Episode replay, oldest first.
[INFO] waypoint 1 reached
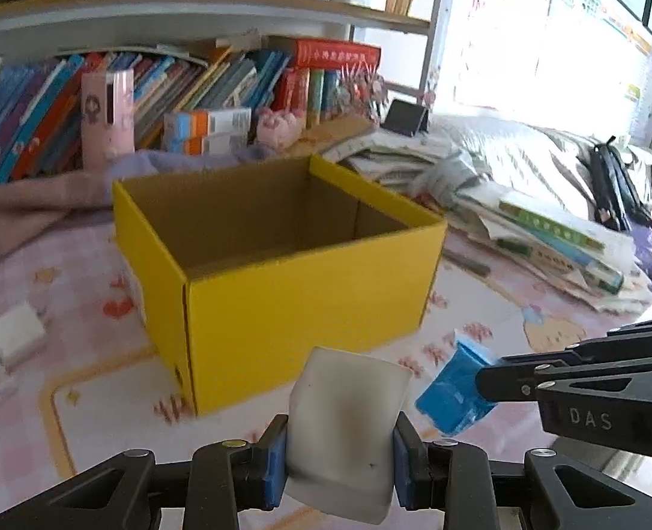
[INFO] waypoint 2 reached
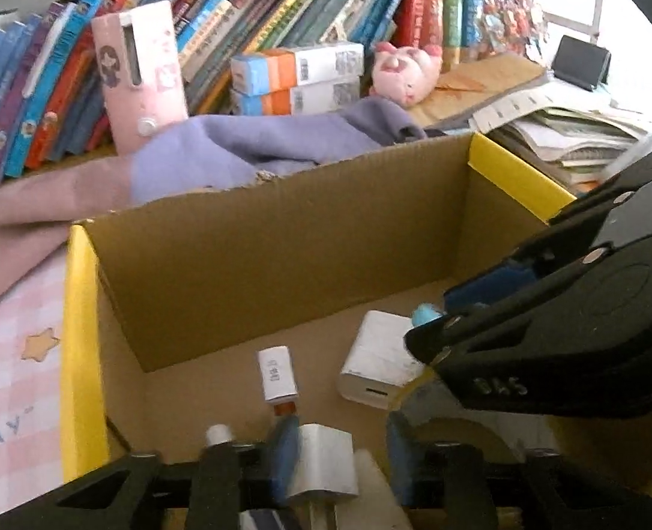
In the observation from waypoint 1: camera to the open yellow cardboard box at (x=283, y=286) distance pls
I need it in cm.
Roughly 30.4 cm from the viewpoint.
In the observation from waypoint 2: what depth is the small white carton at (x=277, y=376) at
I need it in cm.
20.1 cm from the camera.
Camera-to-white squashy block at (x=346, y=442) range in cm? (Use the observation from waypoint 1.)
Estimated at 12.4 cm.
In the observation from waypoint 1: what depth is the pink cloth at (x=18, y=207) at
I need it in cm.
I'd estimate 50.7 cm.
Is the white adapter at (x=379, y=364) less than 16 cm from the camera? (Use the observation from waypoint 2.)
No
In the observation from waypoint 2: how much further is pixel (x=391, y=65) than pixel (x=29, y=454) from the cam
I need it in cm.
Pixel (x=391, y=65) sits 25.4 cm further back.
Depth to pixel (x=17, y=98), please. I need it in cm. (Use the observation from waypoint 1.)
Roughly 54.9 cm from the viewpoint.
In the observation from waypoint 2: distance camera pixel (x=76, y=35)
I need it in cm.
40.0 cm or so.
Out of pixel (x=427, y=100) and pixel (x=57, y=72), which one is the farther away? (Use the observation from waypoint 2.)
I'd go with pixel (x=427, y=100).
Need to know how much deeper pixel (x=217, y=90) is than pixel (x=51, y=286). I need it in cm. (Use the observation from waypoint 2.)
I'd say 14.2 cm.
